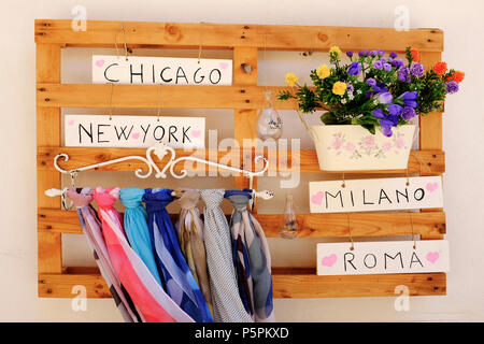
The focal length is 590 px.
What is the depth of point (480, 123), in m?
1.888
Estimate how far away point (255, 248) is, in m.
1.683
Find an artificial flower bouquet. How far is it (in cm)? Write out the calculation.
Pixel: (374, 89)
Edge pixels: (278, 96), (458, 85)
Size in the image = √((458 − 278)² + (96 − 85)²) = 180 px
Actual size ≈ 50.0 cm
Distance = focal length × actual size ÷ size in the image = 590 × 50.0 ÷ 180 = 163.9 cm
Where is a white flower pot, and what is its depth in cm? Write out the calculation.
Pixel: (361, 147)
Edge pixels: (314, 144), (410, 148)
Size in the image = √((410 − 314)² + (148 − 144)²) = 96 px
Actual size ≈ 27.3 cm
Distance = focal length × actual size ÷ size in the image = 590 × 27.3 ÷ 96 = 167.8 cm
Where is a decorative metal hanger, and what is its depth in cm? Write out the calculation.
Pixel: (164, 171)
Edge pixels: (54, 165), (267, 169)
Size in the image = √((267 − 54)² + (169 − 165)²) = 213 px
Actual size ≈ 63.2 cm
Distance = focal length × actual size ÷ size in the image = 590 × 63.2 ÷ 213 = 175.1 cm
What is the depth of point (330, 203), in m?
1.786
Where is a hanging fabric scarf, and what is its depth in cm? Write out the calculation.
Pixel: (133, 266)
Edge pixels: (95, 189), (165, 321)
Size in the image = √((165 − 95)² + (321 − 189)²) = 149 px
Actual size ≈ 40.6 cm
Distance = focal length × actual size ÷ size in the image = 590 × 40.6 ÷ 149 = 160.8 cm
